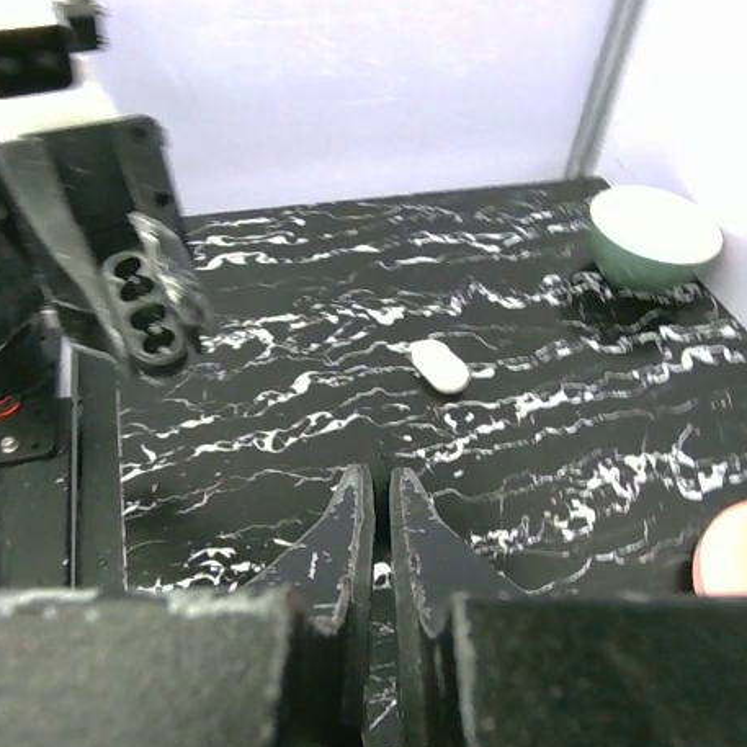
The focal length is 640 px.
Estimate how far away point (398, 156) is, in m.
0.889
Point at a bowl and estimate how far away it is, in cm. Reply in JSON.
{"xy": [654, 236], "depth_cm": 79.6}
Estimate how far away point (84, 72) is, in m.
0.309
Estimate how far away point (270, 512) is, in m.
0.543
